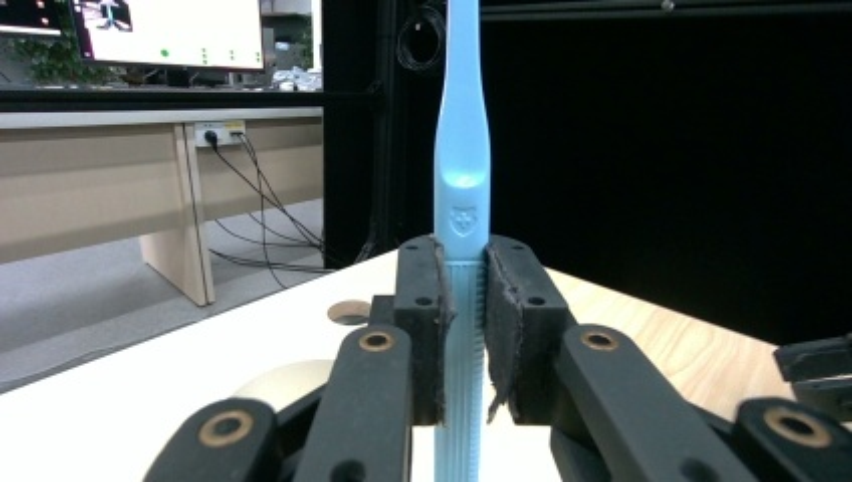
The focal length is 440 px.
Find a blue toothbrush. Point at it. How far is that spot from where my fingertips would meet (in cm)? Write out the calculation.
Where the fingertips would meet: pixel (463, 270), depth ~ 11.4 cm
Blue toothbrush: pixel (463, 149), depth ~ 9.5 cm
Ahead = object depth - fingertip depth = 9.5 - 11.4 = -1.9 cm
Right of the fingertips ~ -0.2 cm
Down from the fingertips ~ -2.7 cm
Distance = sqrt(ahead**2 + right**2 + down**2) = sqrt((-1.9)**2 + (-0.2)**2 + (-2.7)**2) = 3.3 cm
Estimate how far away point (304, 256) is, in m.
2.116
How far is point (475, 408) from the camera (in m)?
0.109
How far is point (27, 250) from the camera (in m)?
1.199
